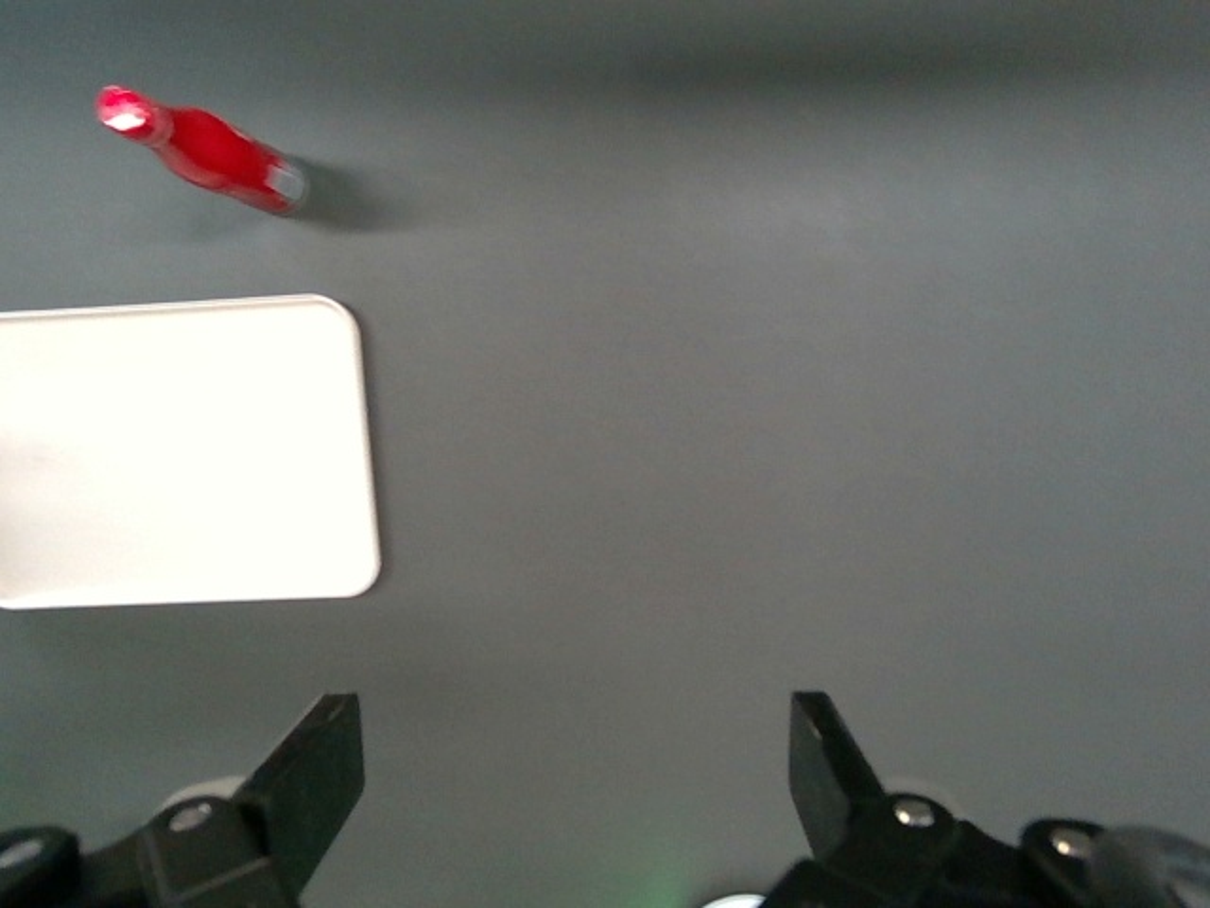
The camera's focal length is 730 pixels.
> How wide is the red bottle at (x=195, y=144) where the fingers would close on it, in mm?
49 mm.
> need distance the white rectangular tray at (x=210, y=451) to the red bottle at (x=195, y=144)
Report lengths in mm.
266 mm.
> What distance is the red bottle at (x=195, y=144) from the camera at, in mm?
485 mm.
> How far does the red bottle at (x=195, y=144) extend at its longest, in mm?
170 mm.
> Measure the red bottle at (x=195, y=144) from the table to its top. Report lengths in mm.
168 mm.
